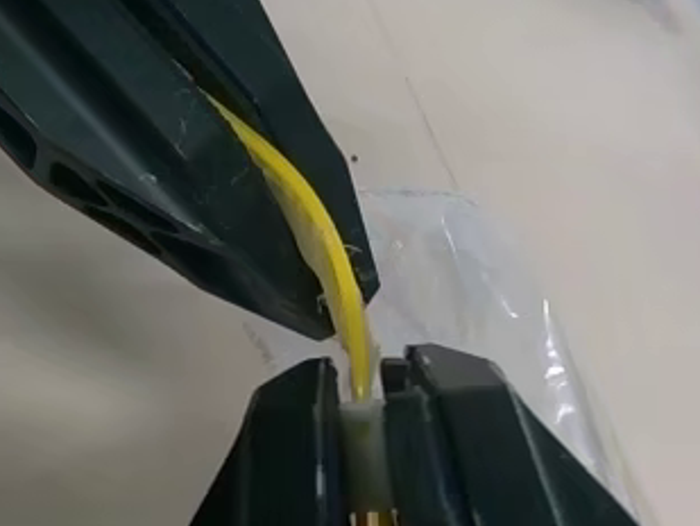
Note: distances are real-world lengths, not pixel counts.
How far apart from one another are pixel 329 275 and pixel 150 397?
101mm

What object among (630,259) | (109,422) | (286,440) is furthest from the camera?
(630,259)

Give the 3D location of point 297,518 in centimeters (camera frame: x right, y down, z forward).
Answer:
(-0.4, 2.0, 6.8)

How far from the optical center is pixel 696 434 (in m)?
0.346

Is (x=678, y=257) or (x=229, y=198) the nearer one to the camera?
(x=229, y=198)

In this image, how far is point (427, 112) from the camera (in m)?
0.346

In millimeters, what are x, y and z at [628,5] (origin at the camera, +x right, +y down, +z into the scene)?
(169, -156, 564)

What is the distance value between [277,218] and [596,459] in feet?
0.683

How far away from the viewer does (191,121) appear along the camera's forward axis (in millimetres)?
110

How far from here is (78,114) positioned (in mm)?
108

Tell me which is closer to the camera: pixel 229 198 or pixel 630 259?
pixel 229 198

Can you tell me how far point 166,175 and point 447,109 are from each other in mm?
259

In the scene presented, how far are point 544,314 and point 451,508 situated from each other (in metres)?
0.258

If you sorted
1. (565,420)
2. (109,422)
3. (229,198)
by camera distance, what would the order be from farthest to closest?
(565,420) > (109,422) > (229,198)

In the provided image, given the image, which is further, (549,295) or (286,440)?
(549,295)

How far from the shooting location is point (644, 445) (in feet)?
1.043

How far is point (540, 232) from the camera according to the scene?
0.351 meters

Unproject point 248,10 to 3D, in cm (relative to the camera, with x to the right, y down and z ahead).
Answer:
(-1.3, -3.3, 11.9)

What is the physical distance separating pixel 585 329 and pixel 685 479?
6.3 centimetres

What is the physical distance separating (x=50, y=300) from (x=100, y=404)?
0.027 metres

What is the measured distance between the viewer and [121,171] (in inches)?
4.27

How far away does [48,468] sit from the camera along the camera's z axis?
0.575ft

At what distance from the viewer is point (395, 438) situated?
0.077m
